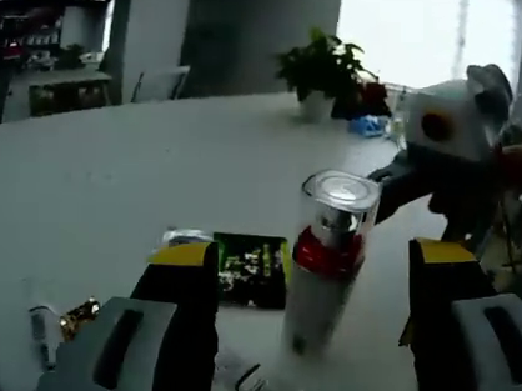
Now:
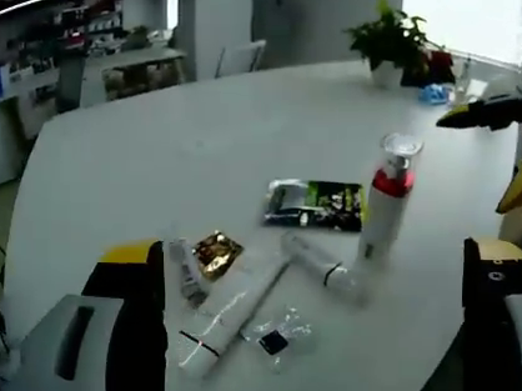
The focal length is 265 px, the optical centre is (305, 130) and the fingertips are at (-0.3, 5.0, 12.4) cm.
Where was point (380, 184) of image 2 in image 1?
[308, 257]
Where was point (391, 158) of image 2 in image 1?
[326, 213]
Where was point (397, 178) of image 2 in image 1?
[338, 246]
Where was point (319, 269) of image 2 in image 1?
[226, 375]
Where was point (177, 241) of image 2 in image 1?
[40, 309]
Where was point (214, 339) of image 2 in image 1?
out of view
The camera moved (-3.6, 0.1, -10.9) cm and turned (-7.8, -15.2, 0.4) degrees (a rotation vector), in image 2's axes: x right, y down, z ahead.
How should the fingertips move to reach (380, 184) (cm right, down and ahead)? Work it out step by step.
In image 1: (308, 257)
Lens distortion: too large to triangulate
Estimated depth ≈ 24.6 cm
Right of the camera ≈ 7.3 cm
Down from the camera ≈ 5.2 cm
Offset = (right, down, depth) − fingertips = (7.3, 5.2, 24.6) − (-0.3, 5.0, 12.4) = (7.6, 0.2, 12.2) cm
Would the fingertips close on that exact spot? no
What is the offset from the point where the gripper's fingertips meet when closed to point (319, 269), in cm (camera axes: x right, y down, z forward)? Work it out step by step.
In image 1: (226, 375)
Lens distortion: too large to triangulate
Estimated depth ≈ 26.0 cm
Right of the camera ≈ 1.5 cm
Down from the camera ≈ 15.1 cm
Offset = (right, down, depth) − fingertips = (1.5, 15.1, 26.0) − (-0.3, 5.0, 12.4) = (1.8, 10.1, 13.6) cm
Would the fingertips close on that exact spot? no
